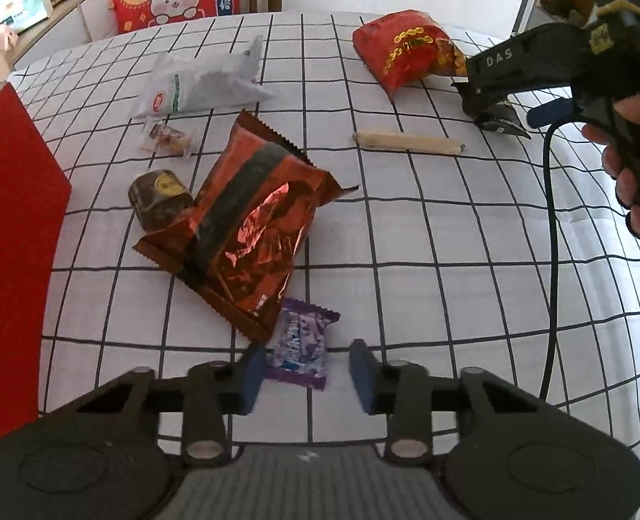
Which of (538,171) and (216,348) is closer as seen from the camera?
(216,348)

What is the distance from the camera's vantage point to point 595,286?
19.1cm

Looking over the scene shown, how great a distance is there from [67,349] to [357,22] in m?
0.44

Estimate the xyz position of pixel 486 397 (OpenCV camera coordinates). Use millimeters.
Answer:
(42, 34, 75)

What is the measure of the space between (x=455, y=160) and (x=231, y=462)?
0.24m

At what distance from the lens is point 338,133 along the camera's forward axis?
245 millimetres

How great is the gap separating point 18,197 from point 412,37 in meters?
0.31

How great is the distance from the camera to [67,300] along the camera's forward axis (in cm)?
17.0

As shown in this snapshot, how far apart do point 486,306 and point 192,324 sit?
16.2 centimetres

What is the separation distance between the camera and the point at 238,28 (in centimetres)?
34.2

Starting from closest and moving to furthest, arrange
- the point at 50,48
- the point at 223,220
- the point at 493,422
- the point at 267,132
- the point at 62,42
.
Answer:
the point at 493,422, the point at 223,220, the point at 267,132, the point at 50,48, the point at 62,42

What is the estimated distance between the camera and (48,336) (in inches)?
6.20

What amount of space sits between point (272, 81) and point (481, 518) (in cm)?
31.8

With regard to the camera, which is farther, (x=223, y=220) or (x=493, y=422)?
(x=223, y=220)

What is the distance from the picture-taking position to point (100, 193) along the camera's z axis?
21.0 centimetres

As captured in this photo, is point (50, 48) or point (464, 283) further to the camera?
point (50, 48)

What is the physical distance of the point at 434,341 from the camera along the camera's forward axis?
172 mm

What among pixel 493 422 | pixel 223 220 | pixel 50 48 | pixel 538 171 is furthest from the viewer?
pixel 50 48

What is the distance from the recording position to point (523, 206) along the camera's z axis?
22.2 centimetres

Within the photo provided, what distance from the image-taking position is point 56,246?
0.19m

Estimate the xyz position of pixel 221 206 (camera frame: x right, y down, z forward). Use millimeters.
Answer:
(-46, -25, 156)

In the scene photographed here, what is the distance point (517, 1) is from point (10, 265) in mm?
1386

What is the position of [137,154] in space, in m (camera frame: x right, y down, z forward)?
(-0.138, -0.081, 0.230)
